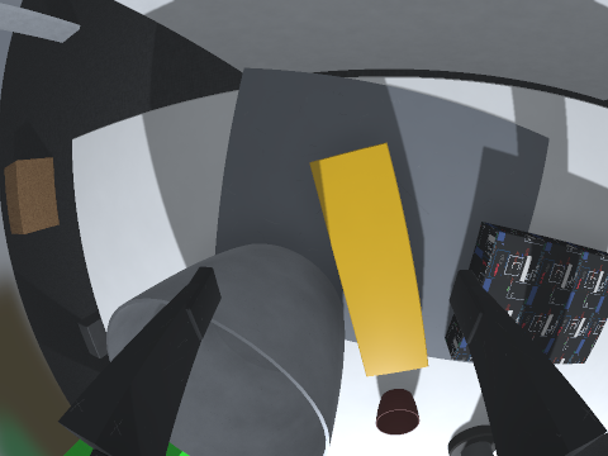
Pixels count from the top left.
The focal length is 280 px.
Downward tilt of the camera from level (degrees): 71
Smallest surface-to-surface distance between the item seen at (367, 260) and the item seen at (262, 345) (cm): 1.3
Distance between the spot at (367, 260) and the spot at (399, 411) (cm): 26.3
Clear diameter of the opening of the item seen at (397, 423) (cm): 5.4
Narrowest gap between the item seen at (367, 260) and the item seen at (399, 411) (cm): 8.4
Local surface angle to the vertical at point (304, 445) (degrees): 0
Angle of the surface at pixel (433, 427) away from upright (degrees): 90
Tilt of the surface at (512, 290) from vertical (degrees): 90
